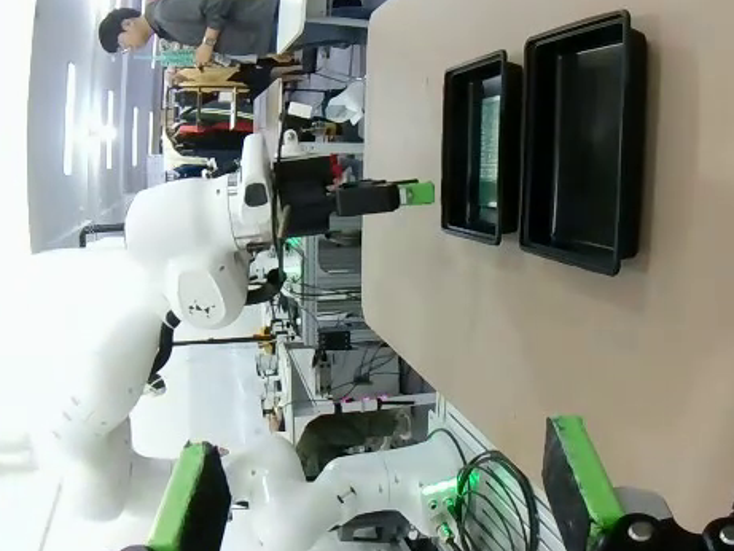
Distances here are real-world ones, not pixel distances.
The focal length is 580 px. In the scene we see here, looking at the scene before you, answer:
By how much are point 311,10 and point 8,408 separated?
3494mm

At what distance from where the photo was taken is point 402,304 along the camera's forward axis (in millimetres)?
900

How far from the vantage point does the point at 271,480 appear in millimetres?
913

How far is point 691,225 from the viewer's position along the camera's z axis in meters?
0.335

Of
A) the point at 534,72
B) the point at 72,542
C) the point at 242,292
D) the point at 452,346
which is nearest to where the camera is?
the point at 534,72

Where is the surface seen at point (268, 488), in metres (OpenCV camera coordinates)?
(-0.168, 0.350, 0.904)

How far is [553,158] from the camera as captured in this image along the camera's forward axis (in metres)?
0.480

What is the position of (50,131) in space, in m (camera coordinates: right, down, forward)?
(-2.425, -1.100, 3.860)

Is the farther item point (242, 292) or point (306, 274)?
point (306, 274)

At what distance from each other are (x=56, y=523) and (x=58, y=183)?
8.250 feet

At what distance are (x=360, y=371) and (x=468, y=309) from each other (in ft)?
9.125

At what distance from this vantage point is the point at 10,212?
11.179 ft

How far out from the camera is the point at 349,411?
9.242 feet

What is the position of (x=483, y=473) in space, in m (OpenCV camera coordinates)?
(0.196, 0.339, 0.933)

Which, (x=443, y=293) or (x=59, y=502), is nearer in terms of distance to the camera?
(x=443, y=293)

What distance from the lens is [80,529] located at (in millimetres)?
3108

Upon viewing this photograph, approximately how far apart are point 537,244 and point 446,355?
11.63 inches

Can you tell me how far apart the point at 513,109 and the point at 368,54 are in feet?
1.890

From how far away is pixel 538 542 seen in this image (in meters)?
0.773

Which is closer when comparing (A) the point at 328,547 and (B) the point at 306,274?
(B) the point at 306,274

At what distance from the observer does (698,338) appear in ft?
1.088

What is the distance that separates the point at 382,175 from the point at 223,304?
1.488 ft

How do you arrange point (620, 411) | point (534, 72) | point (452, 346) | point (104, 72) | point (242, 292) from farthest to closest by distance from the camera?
point (104, 72) → point (452, 346) → point (242, 292) → point (534, 72) → point (620, 411)
